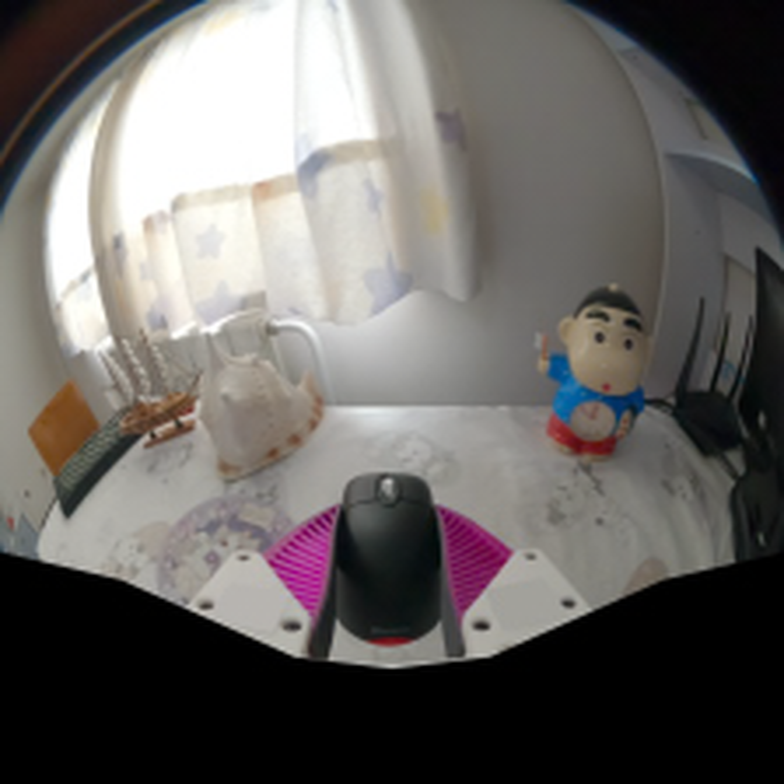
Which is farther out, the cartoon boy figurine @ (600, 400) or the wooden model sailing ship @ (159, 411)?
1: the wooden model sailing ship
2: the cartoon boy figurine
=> 1
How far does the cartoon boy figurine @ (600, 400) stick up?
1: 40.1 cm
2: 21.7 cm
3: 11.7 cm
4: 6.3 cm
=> 2
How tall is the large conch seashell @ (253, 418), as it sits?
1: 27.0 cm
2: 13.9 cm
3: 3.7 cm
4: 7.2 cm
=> 2
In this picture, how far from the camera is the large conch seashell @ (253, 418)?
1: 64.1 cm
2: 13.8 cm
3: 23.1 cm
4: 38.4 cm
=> 4
